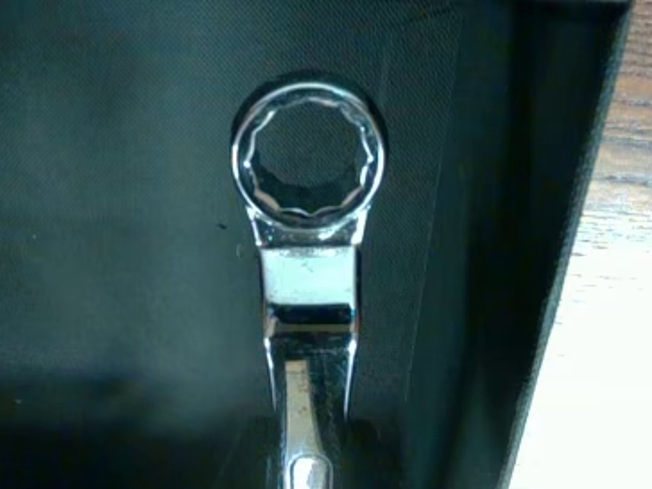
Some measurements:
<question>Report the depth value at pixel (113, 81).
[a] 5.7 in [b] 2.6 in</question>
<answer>a</answer>
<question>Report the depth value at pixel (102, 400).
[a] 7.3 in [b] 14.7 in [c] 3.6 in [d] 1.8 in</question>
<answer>a</answer>
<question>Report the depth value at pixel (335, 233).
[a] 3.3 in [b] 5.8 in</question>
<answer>a</answer>
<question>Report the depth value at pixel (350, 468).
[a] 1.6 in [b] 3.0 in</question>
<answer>b</answer>
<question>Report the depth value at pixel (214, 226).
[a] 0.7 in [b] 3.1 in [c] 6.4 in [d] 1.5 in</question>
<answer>c</answer>
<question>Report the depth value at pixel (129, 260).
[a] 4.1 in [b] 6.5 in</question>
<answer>b</answer>
